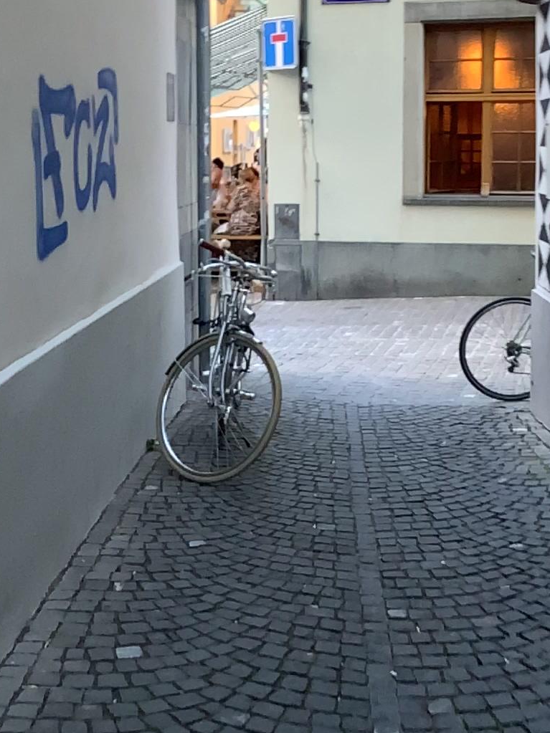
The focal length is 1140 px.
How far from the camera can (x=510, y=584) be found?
383 cm

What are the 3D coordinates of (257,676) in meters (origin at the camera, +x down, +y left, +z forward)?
(0.82, 0.04, 3.18)

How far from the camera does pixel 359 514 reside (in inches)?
182

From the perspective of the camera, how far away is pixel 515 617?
357cm

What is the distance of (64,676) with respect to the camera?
308 centimetres

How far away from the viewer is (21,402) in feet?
11.0

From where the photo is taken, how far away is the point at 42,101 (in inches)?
142

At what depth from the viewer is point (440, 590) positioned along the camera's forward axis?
3.82m

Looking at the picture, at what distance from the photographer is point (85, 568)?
3890 mm

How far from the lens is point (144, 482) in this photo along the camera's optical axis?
16.4 ft

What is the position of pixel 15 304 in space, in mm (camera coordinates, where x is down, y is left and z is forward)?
(-182, 764, 3382)
